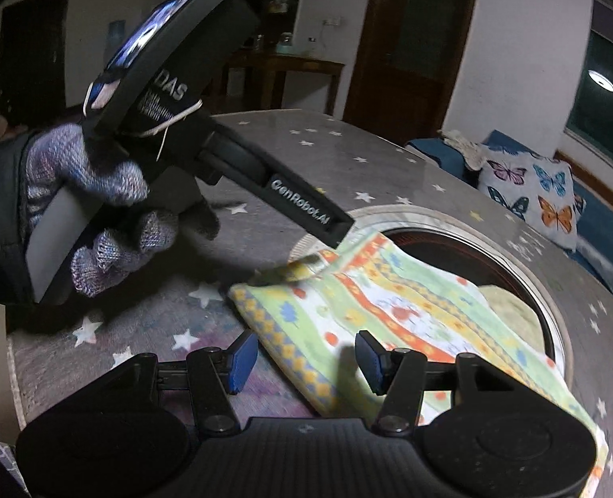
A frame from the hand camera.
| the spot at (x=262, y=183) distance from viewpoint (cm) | 13.4 |
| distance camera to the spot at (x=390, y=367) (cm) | 9.6 |
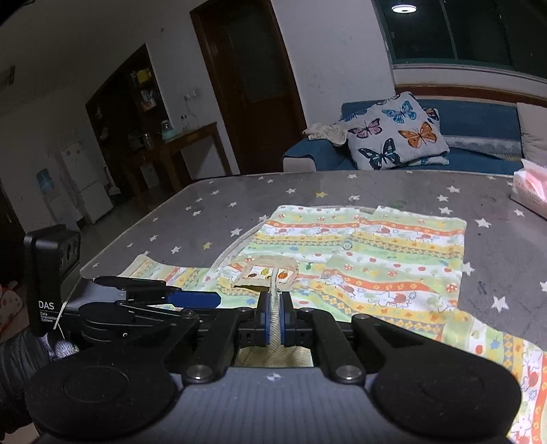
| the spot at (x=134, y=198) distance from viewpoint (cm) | 373.1 |
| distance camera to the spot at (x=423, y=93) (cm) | 152.1 |
